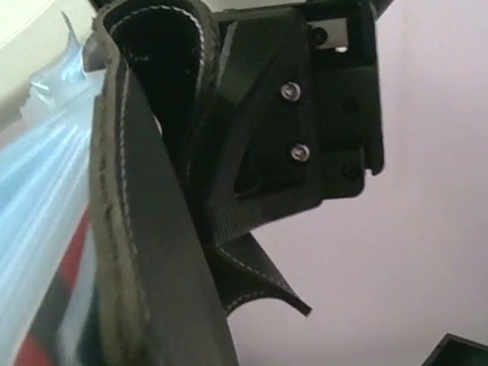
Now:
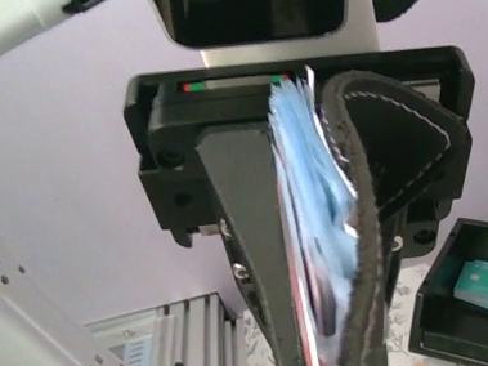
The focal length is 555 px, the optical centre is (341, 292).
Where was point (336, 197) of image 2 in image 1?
moved
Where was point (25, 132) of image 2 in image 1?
hidden
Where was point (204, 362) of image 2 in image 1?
out of view
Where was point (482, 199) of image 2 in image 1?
[471, 320]
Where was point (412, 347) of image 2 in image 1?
out of view
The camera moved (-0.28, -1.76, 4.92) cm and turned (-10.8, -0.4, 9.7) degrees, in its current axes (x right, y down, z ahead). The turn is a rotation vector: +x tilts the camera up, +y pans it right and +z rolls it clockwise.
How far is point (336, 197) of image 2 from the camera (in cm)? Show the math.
In image 1: it moved, so can't triangulate
Estimated depth ≈ 9.2 cm
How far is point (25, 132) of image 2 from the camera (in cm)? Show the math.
In image 1: hidden, so can't triangulate
Estimated depth ≈ 60.3 cm
